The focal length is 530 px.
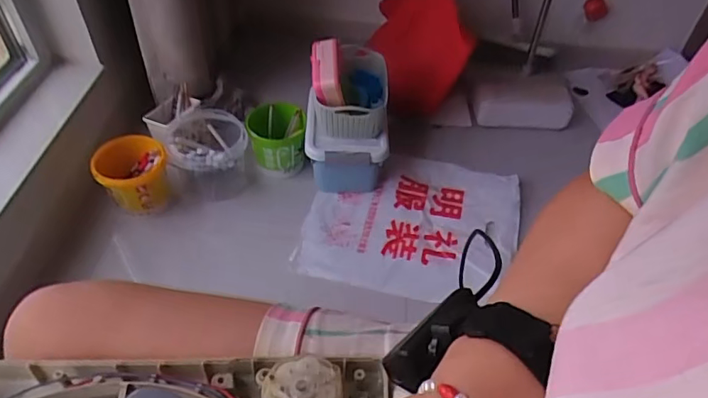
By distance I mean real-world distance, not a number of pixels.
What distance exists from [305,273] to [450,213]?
1.197ft

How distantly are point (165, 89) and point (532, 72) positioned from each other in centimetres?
95.2

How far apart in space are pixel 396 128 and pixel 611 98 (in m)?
0.696

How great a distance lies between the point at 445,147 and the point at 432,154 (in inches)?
1.90

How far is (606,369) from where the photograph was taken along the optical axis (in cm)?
21.8

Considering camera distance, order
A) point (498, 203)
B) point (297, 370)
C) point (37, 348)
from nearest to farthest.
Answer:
1. point (297, 370)
2. point (37, 348)
3. point (498, 203)

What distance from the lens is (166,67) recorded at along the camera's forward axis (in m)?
1.240

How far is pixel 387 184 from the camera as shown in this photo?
1225mm

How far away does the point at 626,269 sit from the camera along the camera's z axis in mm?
220

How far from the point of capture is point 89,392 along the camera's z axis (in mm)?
369

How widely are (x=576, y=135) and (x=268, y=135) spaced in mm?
866

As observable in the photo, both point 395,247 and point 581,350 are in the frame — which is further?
point 395,247

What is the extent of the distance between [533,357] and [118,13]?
1.151m

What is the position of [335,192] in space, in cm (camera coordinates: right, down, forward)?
(-4.1, -1.5, 120.0)

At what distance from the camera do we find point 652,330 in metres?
0.209

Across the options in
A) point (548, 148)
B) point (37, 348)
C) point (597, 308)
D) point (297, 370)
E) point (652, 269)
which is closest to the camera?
point (652, 269)

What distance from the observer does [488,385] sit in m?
0.245

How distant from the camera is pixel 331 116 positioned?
1072 millimetres

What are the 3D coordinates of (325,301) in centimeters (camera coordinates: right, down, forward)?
(-5.5, 20.2, 103.5)

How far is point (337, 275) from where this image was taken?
1065 mm

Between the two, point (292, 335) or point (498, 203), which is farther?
point (498, 203)

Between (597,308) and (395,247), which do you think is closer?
(597,308)

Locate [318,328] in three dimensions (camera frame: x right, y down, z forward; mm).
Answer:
(-28, 104, 425)
